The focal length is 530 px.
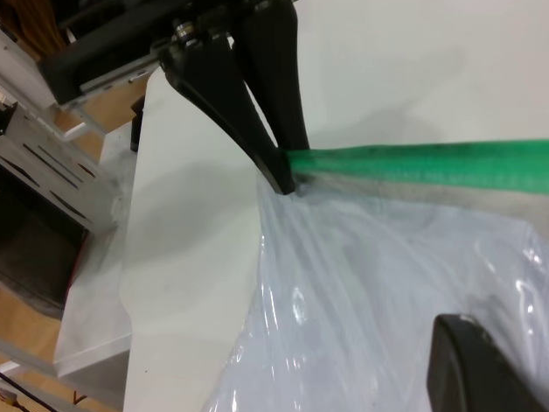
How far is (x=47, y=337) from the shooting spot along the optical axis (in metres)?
1.557

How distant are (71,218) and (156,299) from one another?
0.807 meters

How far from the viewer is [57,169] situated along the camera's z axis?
42.62 inches

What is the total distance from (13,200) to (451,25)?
955 millimetres

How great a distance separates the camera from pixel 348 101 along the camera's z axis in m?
0.438

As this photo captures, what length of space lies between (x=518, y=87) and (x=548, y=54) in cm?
2.9

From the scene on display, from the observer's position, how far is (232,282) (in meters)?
0.399

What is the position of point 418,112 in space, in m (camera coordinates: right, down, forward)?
(0.103, -0.067, 0.383)

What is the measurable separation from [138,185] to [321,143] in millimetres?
231

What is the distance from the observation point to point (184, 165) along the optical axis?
0.536 meters

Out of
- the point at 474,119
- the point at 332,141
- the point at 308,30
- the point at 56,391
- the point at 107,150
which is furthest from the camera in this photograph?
the point at 107,150

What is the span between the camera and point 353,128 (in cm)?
41.4

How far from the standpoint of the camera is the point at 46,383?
102.8 cm

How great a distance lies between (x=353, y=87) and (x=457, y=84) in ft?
0.313

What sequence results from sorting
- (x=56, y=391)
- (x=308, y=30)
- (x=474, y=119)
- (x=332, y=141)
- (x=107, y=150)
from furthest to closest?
(x=107, y=150) > (x=56, y=391) > (x=308, y=30) > (x=332, y=141) > (x=474, y=119)

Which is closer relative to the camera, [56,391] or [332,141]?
[332,141]

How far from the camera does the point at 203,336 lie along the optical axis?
388 mm

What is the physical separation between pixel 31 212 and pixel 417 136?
0.954m

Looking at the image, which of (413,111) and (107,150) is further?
(107,150)

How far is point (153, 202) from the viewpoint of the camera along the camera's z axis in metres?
0.534

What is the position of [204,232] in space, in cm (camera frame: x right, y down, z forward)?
(-6.1, 2.3, 45.9)

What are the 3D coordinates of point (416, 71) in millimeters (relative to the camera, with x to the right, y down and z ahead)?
(107, -102, 407)
